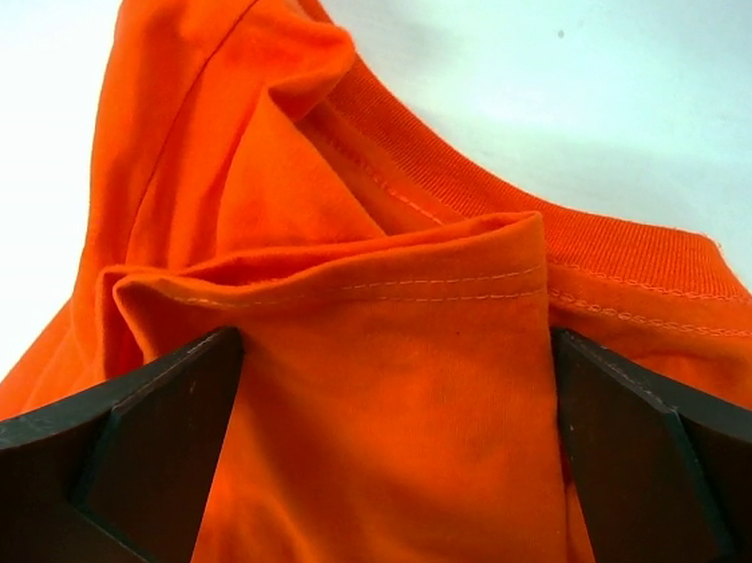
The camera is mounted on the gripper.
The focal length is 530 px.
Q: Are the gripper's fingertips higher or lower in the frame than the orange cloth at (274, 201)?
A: Lower
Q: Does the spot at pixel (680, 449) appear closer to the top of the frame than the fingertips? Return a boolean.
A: False
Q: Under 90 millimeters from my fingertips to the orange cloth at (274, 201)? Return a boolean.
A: True
